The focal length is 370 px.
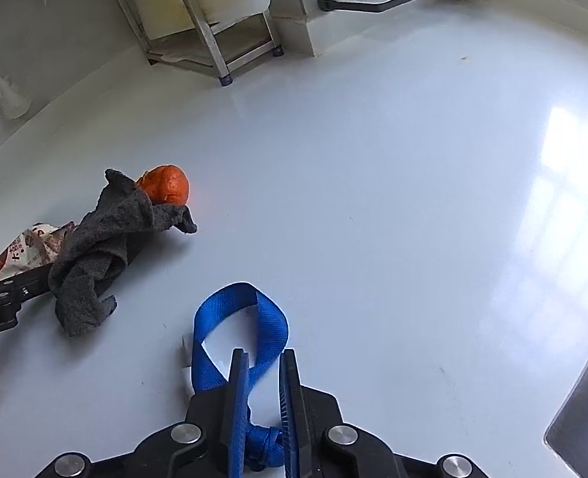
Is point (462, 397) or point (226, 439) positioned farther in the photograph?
point (462, 397)

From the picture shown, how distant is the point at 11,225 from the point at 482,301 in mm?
415

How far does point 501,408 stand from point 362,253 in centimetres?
10.2

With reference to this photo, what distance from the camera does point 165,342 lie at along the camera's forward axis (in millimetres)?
178

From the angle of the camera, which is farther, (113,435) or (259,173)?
(259,173)

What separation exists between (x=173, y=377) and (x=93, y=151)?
11.13 inches

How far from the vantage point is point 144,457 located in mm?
61

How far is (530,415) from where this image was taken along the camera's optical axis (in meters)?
0.117

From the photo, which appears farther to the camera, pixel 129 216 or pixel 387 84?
pixel 387 84

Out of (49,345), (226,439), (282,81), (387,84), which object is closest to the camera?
(226,439)

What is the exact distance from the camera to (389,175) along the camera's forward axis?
0.712 feet

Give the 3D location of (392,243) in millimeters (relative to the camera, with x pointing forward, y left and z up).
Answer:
(187, -51, -2)

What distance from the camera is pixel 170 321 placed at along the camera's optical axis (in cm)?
18.6

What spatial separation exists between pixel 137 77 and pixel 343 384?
486 mm

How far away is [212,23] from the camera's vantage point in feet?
0.973

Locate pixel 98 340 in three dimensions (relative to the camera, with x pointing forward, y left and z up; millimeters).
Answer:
(188, 114, -58)

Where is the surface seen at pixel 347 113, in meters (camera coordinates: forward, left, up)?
(0.268, -0.042, 0.096)

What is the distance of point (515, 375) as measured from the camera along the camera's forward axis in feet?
0.427

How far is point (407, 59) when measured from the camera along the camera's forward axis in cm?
30.9

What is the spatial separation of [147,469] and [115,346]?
14.5 centimetres

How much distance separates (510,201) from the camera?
18.6cm

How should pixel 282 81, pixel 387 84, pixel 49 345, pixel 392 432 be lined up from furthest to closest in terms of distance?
pixel 282 81, pixel 387 84, pixel 49 345, pixel 392 432

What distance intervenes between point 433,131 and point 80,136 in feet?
1.257
